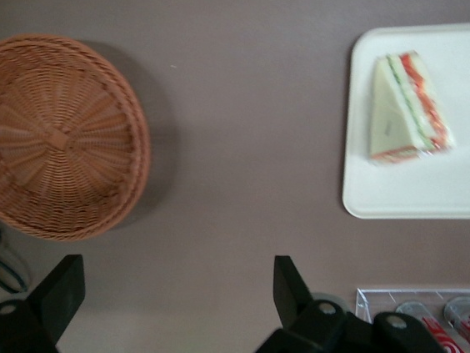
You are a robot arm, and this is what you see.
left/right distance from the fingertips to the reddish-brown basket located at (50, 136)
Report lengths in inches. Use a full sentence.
The off-center distance of the reddish-brown basket located at (50, 136) from the gripper centerline is 8.6 in left.

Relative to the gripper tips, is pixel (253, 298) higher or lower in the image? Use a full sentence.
In the image, pixel (253, 298) appears lower than the gripper tips.

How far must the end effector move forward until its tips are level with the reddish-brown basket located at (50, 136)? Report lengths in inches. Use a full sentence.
Along the gripper's pointing direction, the reddish-brown basket located at (50, 136) lies ahead of the fingertips by 13.1 in.

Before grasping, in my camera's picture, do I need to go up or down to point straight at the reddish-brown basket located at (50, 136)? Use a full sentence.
To point straight at the reddish-brown basket located at (50, 136), the robot's hand shifts in its camera picture up.

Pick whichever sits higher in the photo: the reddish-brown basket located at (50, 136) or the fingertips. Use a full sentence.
The reddish-brown basket located at (50, 136) is higher in the photo.

